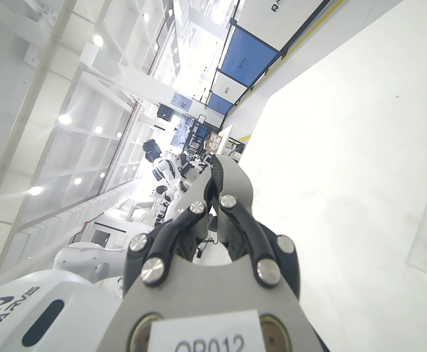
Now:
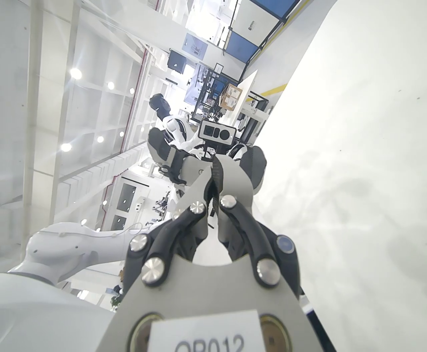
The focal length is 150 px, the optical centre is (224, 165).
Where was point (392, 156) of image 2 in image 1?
[288, 174]
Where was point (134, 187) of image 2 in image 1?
[107, 234]
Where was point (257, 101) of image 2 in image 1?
[235, 145]
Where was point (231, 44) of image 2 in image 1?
[212, 101]
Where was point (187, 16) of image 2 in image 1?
[174, 79]
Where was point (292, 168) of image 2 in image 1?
[254, 188]
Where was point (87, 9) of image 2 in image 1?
[89, 71]
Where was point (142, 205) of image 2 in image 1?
hidden
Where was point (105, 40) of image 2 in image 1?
[100, 94]
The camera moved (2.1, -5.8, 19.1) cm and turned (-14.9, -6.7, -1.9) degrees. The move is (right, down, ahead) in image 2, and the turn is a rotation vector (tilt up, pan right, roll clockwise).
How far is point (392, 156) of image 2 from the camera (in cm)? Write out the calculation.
In image 1: (288, 174)
Lens distortion: small
Corrected for the turn = (288, 174) rotated by (14.9, 6.7, 1.9) degrees = (312, 137)
Disparity in x = 312 - 392 = -80 px
Pixels from centre = 312 - 224 = 88 px
Depth = (focal length * move right - pixels from centre * move ahead) / disparity = (150 * 2.1 - 88 * 19.1) / (-80) = (315 - 1680.8) / (-80) = -1365.8 / (-80) = 17.1 cm
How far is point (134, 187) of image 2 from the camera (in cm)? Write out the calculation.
In image 1: (107, 234)
Lens distortion: small
Corrected for the turn = (107, 234) rotated by (14.9, 6.7, 1.9) degrees = (139, 185)
Disparity in x = 139 - 134 = 5 px, too small to triangulate
Depth: about 470.8 cm
